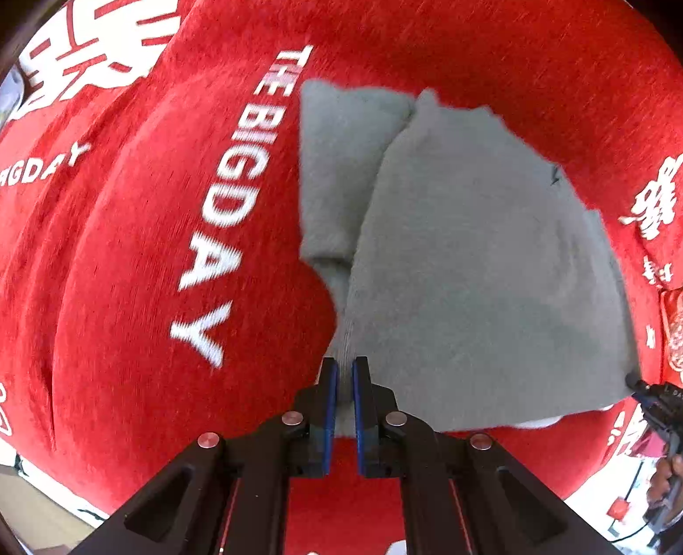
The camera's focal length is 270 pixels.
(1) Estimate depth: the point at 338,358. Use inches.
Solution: 5.3
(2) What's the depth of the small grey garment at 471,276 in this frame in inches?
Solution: 6.5
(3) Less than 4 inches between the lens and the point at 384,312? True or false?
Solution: false
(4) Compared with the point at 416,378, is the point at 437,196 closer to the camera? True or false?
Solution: false
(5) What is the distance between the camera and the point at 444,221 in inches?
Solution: 6.7
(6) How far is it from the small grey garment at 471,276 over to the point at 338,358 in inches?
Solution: 4.0
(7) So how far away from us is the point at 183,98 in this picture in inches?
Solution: 7.4
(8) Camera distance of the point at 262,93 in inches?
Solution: 7.5
